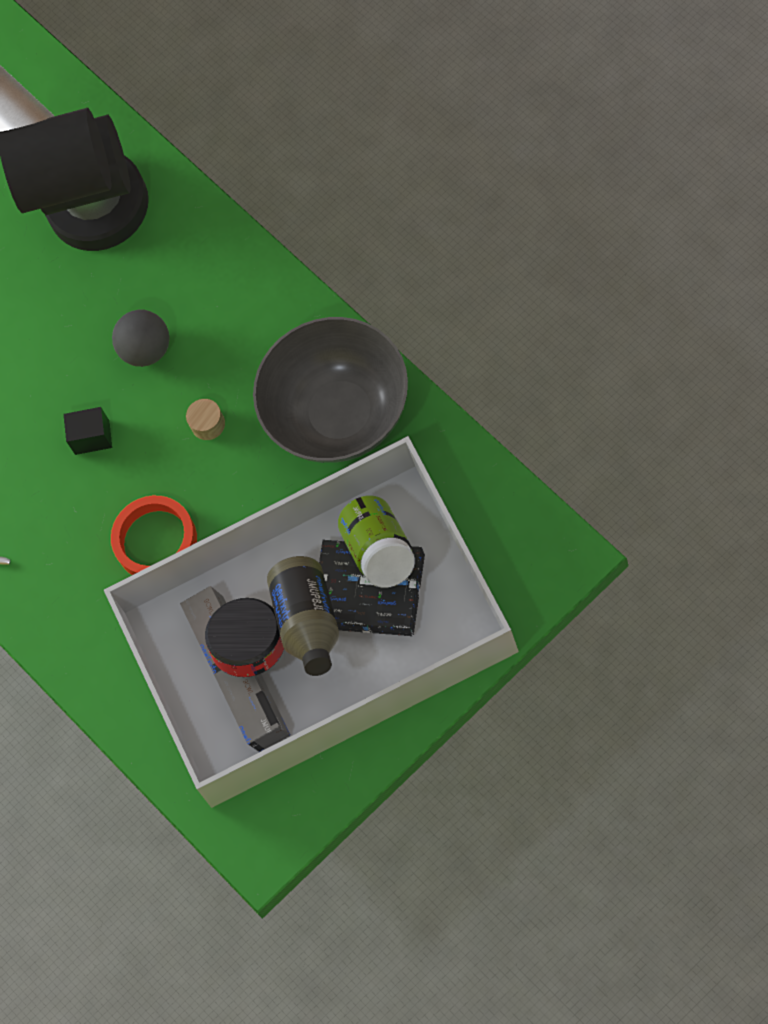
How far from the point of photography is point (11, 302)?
3499 mm

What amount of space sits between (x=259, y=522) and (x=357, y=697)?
225mm

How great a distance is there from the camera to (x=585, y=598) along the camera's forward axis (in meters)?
3.253

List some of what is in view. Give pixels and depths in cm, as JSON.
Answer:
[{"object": "block", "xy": [87, 430], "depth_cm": 337.5}, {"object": "box", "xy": [367, 598], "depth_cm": 325.8}]

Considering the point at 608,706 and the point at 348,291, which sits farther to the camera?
the point at 348,291

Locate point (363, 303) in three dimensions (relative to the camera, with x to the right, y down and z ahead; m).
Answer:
(-0.029, -0.297, 4.181)

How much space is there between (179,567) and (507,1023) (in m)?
0.861

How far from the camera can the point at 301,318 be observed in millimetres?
3430

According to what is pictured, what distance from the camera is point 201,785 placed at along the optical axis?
10.368 ft

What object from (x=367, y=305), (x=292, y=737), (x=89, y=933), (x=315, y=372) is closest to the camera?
(x=292, y=737)

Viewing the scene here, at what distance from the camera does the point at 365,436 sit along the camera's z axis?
11.006 feet

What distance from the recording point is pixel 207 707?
326.9 centimetres

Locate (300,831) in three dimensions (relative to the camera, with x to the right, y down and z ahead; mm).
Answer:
(-91, 349, 3202)

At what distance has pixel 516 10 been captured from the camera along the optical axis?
14.162ft

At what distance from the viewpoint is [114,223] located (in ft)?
11.403

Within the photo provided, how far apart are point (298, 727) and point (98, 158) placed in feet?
2.188

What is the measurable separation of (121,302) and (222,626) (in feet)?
1.570

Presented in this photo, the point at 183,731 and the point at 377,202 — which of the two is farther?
the point at 377,202
